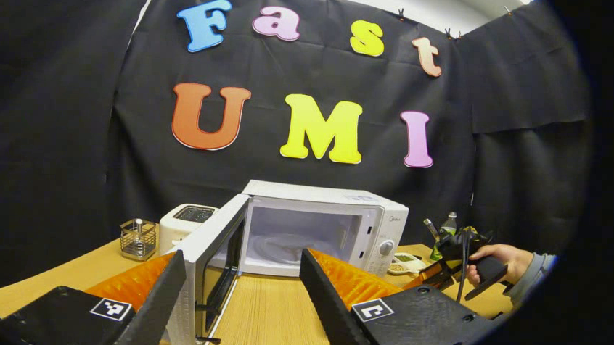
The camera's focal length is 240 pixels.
distance from camera to the point at (401, 133): 98.0 cm
depth of the white toaster at (185, 223): 44.0 cm
excess range of the point at (359, 222) relative to the point at (362, 309): 45.2 cm
farther object (the point at (414, 138) | the point at (93, 90)): the point at (414, 138)
depth reading for the point at (411, 119): 98.3 cm
the point at (238, 116) camera depth: 85.3 cm
straight-line distance the point at (414, 138) to the white toaster at (185, 223): 98.2 cm
